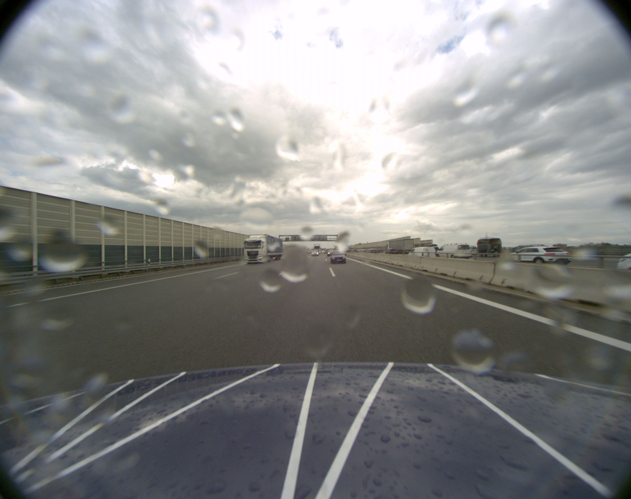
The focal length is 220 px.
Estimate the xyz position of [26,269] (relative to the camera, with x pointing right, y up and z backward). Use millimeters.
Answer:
(-16651, -982, -12723)

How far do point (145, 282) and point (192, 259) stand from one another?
53.8 feet

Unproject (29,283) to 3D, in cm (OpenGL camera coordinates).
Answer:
(-1529, -167, -1180)

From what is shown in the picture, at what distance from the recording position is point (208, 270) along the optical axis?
22.0 metres

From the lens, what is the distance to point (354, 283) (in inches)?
414

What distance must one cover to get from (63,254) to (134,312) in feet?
45.5

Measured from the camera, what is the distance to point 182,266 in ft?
82.8

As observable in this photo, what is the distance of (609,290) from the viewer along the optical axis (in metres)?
4.72

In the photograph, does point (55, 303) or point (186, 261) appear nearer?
point (55, 303)

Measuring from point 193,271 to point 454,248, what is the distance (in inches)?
1148

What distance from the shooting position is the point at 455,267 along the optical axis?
33.5 feet

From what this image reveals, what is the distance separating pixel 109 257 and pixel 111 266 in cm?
165

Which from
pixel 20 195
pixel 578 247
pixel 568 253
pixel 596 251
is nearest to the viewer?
pixel 20 195

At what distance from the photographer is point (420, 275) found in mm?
12241

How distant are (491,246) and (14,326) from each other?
4077cm

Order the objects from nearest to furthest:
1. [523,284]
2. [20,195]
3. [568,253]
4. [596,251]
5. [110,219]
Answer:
1. [523,284]
2. [20,195]
3. [568,253]
4. [110,219]
5. [596,251]

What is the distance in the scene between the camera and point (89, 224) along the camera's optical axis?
640 inches

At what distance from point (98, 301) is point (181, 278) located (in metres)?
6.54

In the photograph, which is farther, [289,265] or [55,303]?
[289,265]

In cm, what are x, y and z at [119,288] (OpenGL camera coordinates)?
(-1026, -189, -1151)

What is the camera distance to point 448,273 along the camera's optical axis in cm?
1066

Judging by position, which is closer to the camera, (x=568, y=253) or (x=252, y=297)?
(x=252, y=297)

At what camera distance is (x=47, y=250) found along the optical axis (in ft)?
45.1
